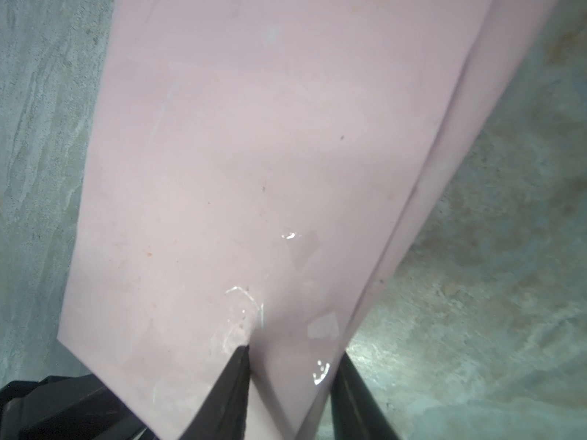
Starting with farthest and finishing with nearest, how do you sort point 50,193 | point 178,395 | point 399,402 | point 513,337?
1. point 50,193
2. point 399,402
3. point 513,337
4. point 178,395

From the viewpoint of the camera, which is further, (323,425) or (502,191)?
(323,425)

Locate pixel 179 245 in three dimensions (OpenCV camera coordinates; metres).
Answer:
(-0.048, 0.010, 0.103)

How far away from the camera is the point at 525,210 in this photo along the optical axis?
0.12 metres

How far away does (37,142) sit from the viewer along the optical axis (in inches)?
10.51

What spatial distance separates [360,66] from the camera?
7.2cm

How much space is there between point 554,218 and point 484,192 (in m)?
0.03

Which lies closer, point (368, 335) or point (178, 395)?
point (178, 395)

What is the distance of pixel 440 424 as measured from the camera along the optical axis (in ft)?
0.46

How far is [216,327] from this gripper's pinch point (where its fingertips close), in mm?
30

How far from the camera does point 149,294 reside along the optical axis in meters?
0.11

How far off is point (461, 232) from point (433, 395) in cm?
8.8

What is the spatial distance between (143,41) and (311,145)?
8.7 cm

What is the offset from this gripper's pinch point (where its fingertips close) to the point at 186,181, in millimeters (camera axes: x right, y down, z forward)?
(-41, -65, 6)

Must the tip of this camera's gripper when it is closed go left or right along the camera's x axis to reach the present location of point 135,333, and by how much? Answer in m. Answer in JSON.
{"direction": "left", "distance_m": 0.072}

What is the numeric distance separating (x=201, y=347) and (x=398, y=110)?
106mm

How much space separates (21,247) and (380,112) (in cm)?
42.4

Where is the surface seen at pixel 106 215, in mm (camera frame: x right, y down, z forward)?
(-91, -2, 119)

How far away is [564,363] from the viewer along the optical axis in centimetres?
12.0

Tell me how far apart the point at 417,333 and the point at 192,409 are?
12.0 cm

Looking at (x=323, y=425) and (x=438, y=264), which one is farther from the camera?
(x=323, y=425)

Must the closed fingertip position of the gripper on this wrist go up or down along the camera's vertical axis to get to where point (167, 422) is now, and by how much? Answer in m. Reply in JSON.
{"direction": "down", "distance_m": 0.034}

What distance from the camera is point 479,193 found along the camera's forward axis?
5.03 inches

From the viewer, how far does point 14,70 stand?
0.896 ft

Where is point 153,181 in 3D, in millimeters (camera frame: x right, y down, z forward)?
(-61, -16, 106)

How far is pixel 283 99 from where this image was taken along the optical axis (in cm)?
8.3

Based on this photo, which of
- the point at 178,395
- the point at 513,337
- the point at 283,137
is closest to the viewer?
the point at 283,137
